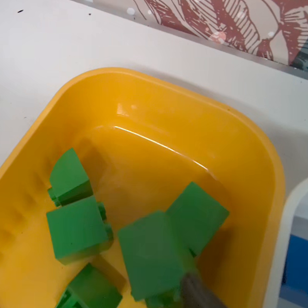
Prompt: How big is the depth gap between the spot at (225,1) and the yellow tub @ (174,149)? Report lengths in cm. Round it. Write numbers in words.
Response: seven centimetres

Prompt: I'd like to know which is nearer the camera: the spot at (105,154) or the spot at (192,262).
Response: the spot at (192,262)

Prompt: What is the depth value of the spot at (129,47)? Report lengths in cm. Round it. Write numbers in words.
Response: thirty-one centimetres

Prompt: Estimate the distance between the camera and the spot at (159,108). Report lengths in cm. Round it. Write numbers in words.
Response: twenty-two centimetres

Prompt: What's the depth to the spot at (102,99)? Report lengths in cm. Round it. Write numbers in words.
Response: twenty-two centimetres

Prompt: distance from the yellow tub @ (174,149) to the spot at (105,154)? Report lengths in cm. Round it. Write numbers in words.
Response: six centimetres

